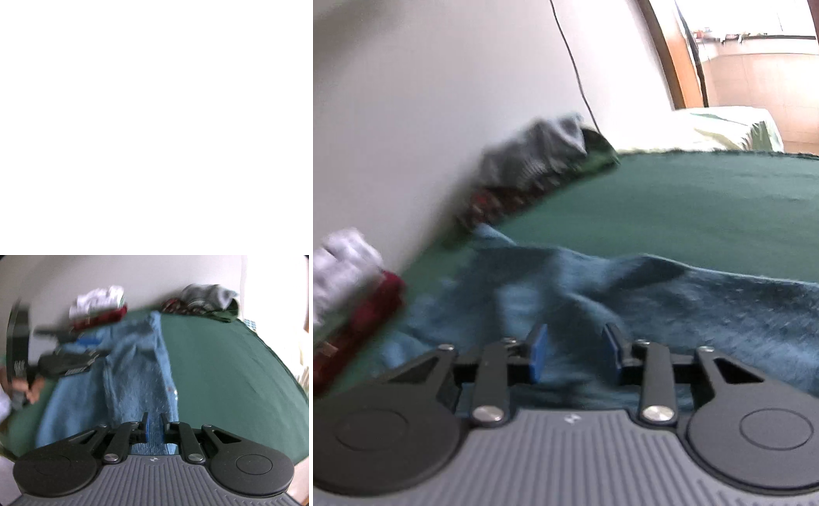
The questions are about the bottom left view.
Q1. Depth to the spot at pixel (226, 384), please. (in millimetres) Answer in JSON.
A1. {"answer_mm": 233}

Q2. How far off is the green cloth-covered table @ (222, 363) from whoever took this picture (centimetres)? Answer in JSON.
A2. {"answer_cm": 27.4}

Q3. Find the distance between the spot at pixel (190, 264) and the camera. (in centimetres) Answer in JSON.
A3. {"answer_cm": 49.8}

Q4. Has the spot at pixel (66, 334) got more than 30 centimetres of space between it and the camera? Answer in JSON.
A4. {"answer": false}

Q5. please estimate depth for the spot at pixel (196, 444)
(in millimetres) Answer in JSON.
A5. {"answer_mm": 66}

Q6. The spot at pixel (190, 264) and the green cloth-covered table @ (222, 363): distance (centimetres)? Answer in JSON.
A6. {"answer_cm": 57.5}

